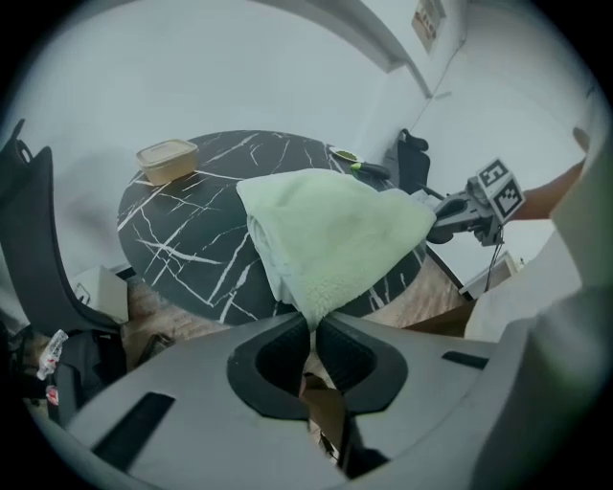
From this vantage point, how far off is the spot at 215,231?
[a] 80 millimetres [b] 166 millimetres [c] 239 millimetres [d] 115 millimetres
b
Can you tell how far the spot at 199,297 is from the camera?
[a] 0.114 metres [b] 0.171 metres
a
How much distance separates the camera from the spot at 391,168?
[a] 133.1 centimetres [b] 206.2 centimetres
a
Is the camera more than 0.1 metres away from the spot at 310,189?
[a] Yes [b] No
a
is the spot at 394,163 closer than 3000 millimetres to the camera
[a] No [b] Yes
b
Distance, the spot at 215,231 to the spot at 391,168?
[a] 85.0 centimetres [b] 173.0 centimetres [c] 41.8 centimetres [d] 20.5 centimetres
b
